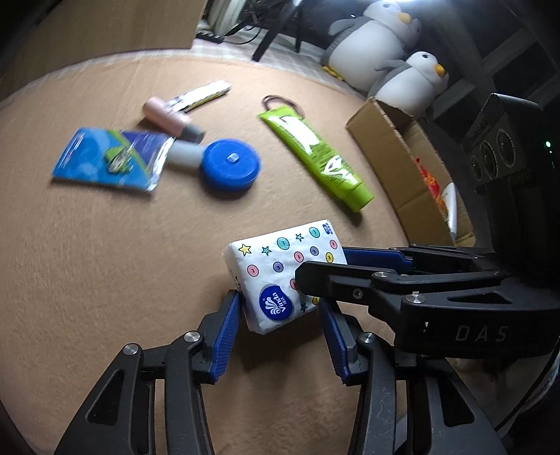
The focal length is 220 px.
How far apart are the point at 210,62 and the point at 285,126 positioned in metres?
0.172

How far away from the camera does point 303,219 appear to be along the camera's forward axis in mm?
191

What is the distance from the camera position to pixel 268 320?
0.109 metres

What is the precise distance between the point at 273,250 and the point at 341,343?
0.064m

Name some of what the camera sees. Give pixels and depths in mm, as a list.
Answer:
- tissue pack (280,277): 118 mm
- cardboard box (403,147): 221 mm
- tan carpet (105,263): 109 mm

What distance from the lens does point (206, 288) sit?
0.447 ft

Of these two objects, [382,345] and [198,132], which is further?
[198,132]

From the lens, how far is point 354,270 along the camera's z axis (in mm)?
98

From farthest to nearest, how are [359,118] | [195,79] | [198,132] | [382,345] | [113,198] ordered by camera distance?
[359,118], [195,79], [198,132], [113,198], [382,345]

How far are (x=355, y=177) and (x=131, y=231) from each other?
8.25 inches

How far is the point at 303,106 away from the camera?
0.263 metres

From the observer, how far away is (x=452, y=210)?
25.9cm

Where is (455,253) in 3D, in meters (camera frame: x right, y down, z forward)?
(0.118, 0.010, 0.111)

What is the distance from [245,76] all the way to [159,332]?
31.6cm

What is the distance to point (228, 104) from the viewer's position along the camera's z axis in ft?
0.668

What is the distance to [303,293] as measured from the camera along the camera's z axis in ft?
0.394

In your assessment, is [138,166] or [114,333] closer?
[114,333]

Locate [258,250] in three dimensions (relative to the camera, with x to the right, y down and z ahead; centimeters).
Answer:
(-1.3, 0.7, 11.8)
